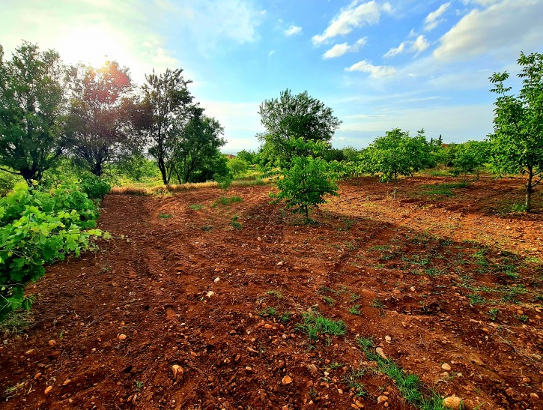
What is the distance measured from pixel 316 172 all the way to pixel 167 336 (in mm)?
6500

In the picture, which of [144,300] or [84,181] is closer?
[144,300]

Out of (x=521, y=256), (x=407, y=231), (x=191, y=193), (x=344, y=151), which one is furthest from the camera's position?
(x=344, y=151)

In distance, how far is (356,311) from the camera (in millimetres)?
3741

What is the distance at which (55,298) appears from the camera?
4.09m

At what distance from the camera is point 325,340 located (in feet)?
10.4

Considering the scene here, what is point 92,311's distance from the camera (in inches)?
149

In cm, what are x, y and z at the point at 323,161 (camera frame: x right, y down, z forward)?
(184, -151, 826)

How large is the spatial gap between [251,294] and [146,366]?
186 centimetres

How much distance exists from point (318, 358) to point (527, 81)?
11544 mm

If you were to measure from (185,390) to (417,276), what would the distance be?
452 cm

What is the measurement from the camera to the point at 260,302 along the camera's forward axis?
4.01m

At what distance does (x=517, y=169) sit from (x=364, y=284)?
8546 mm

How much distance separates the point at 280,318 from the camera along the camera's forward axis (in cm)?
359

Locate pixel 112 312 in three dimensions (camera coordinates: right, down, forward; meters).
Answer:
(-2.46, 1.66, 3.78)

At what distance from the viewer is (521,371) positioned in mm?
2603

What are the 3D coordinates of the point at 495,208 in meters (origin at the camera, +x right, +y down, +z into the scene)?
(9.18, 0.16, 9.52)

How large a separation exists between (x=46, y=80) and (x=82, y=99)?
11.3 ft

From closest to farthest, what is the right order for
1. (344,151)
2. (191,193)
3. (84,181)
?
(84,181)
(191,193)
(344,151)

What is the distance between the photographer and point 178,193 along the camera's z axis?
18445 mm

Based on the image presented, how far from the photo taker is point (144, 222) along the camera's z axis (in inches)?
391

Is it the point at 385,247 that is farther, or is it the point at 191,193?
the point at 191,193

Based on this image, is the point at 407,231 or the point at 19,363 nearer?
the point at 19,363
